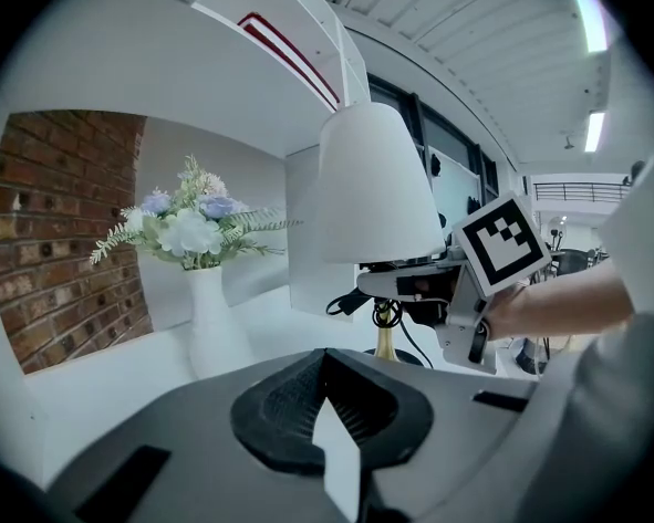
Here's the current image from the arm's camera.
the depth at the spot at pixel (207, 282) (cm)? 19.8cm
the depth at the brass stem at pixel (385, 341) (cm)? 20.9cm
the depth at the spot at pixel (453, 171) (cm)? 166.6cm
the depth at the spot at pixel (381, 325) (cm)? 20.9cm
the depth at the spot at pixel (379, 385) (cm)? 6.0cm
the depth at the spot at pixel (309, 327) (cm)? 42.1cm
